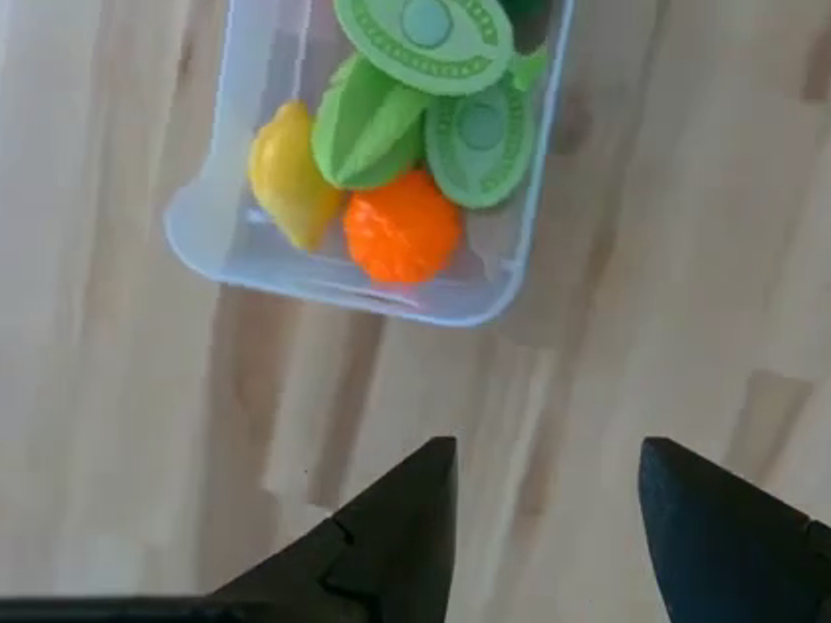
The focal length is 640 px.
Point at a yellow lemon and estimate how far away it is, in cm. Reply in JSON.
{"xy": [302, 201], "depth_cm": 27.2}
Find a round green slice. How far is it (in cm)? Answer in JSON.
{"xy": [439, 42], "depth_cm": 24.6}
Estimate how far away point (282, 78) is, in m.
0.317
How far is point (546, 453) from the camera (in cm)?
33.0
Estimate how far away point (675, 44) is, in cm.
29.9
